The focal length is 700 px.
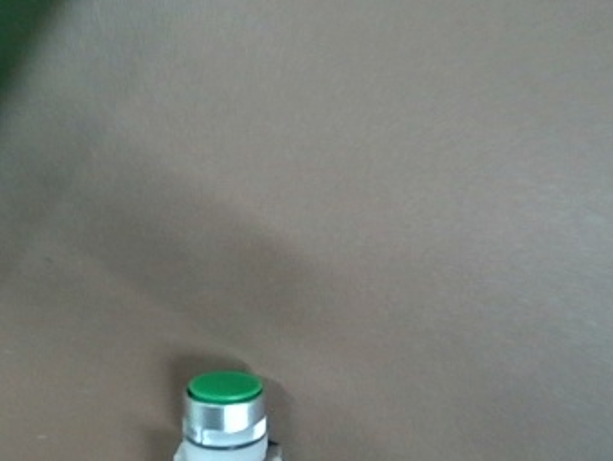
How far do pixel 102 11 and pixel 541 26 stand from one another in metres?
0.135

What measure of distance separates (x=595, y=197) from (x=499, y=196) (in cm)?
3.0

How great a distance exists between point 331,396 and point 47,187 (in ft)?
0.395

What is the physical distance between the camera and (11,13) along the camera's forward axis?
0.733ft

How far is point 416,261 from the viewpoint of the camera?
234 mm

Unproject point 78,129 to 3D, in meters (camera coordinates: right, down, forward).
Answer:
(-0.075, -0.033, 0.229)

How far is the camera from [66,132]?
229 mm

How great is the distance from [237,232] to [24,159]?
0.075 meters

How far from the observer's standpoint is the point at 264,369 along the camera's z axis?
9.50 inches

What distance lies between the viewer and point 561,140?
8.96 inches

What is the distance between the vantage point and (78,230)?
0.234 metres

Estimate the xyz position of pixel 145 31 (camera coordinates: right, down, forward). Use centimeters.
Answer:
(-5.1, -6.2, 22.4)

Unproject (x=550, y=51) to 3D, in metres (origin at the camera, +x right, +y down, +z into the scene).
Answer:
(0.074, -0.054, 0.224)

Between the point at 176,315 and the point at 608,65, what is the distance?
0.159 m

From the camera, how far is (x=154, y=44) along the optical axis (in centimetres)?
22.5

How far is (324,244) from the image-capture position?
0.768ft

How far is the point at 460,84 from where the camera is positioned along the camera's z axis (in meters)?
0.226

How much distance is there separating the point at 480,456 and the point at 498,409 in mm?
19

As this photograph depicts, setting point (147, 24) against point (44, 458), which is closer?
point (147, 24)

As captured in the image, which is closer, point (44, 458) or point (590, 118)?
point (590, 118)
